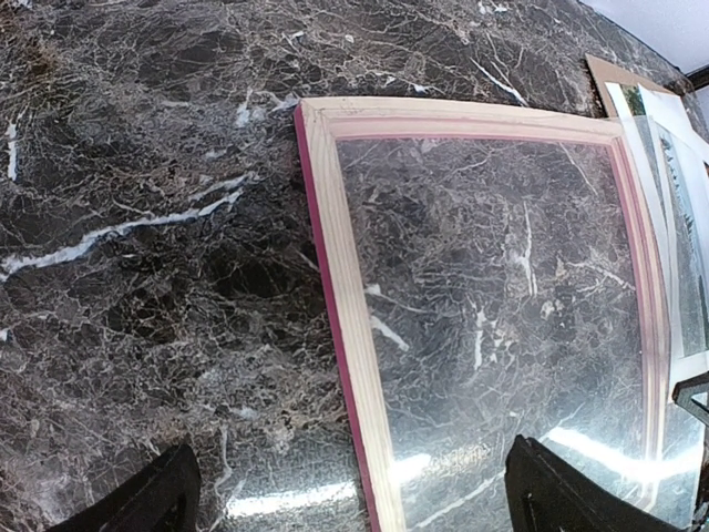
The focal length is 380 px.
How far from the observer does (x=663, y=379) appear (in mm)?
310

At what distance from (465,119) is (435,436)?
8.50 inches

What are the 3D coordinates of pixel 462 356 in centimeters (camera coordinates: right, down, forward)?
(7.6, 5.7, 23.2)

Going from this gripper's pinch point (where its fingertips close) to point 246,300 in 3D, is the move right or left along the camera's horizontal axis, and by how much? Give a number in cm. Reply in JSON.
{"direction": "left", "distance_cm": 5.5}

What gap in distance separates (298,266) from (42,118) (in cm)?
18.5

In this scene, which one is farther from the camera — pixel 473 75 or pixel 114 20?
pixel 473 75

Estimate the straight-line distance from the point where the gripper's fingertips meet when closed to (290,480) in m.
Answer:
0.125

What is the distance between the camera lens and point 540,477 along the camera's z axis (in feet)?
0.238

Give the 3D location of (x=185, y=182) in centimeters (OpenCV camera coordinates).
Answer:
(-8.7, -4.6, 19.2)

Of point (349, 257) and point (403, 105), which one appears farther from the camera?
point (403, 105)

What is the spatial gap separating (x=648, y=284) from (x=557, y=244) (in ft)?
0.516

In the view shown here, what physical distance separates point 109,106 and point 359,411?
0.224 metres

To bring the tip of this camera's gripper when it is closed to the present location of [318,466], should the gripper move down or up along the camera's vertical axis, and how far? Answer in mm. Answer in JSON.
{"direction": "down", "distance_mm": 60}

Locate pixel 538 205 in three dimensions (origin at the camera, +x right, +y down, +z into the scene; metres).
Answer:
(0.151, -0.048, 0.267)

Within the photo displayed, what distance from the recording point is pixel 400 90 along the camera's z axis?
23.9cm

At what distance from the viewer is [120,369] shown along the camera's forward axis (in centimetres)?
17.2

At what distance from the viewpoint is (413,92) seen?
242 mm

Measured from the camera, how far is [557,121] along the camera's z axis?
28.8 centimetres

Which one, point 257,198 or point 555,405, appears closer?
point 257,198

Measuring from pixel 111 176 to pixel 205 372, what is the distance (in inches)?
4.71

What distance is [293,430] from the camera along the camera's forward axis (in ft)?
0.643

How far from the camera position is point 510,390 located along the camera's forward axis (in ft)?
0.794

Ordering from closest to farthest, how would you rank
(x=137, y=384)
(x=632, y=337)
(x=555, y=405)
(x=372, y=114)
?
(x=137, y=384), (x=372, y=114), (x=555, y=405), (x=632, y=337)

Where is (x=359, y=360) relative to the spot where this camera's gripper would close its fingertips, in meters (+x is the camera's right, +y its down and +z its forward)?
(0.005, -0.006, 0.098)

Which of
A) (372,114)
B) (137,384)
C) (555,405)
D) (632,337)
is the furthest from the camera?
(632,337)

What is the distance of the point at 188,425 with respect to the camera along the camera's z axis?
180 millimetres

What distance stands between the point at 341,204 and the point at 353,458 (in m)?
0.145
